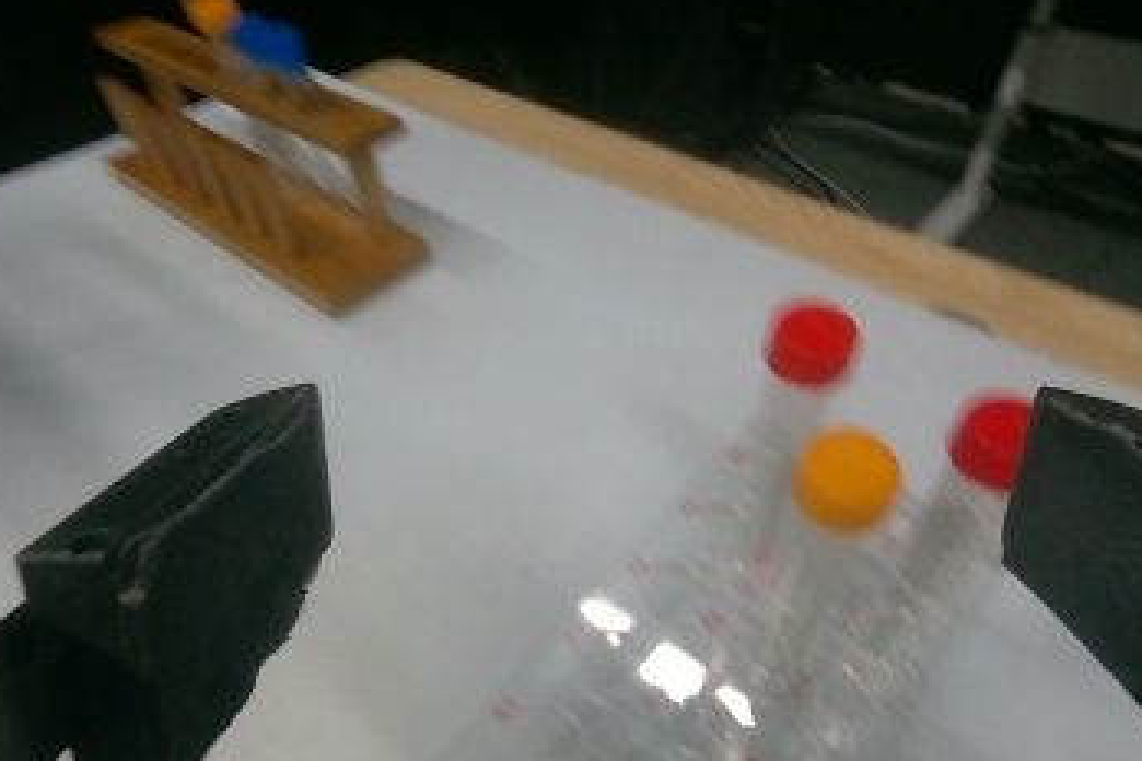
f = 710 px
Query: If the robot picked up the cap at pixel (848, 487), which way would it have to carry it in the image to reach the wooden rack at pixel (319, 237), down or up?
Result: up
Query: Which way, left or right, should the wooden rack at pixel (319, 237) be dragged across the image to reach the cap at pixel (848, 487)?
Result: right
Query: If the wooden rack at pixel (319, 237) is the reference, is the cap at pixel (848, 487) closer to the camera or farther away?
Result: closer
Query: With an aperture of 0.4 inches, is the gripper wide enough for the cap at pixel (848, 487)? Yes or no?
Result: no
